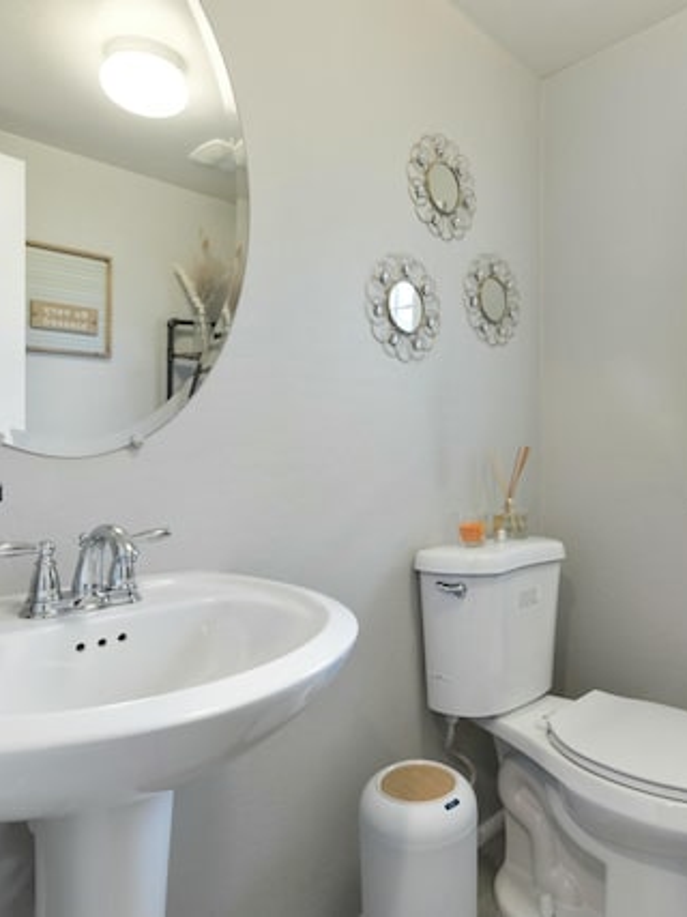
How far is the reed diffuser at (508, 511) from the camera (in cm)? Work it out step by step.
Edges: (521, 446), (514, 538)
Physical span ≈ 25.8 cm
Span in the image = √((521 - 514)² + (538 - 446)²) = 92 px
Focal length ≈ 610 px
Depth = focal length · physical span / span in the image = 610 · 25.8 / 92 = 171.1 cm
